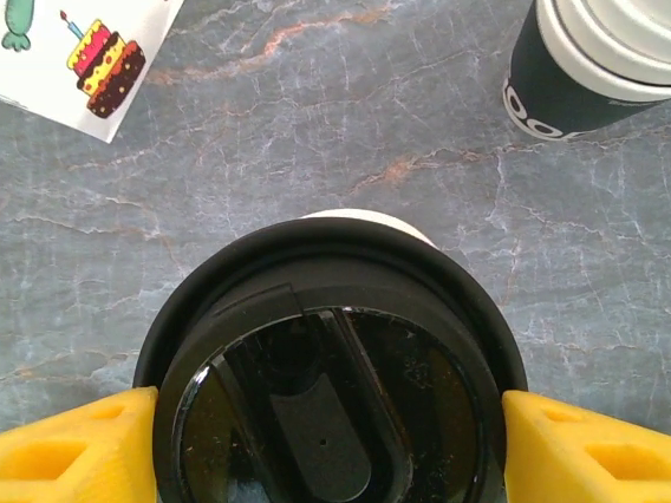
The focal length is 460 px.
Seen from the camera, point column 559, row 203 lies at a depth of 10.7 inches.
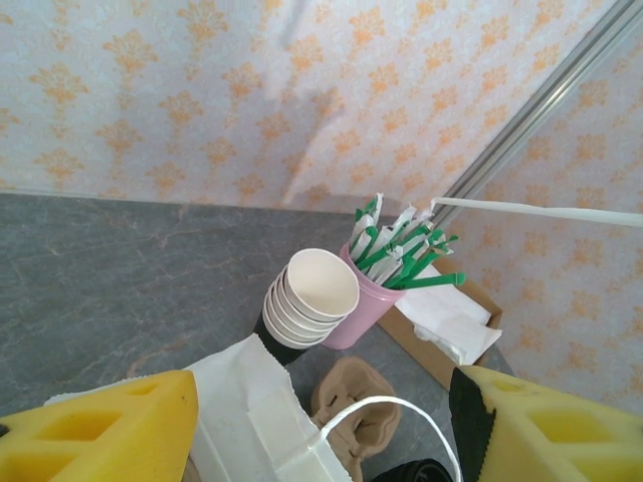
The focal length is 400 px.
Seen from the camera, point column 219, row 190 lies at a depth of 27.1 inches.
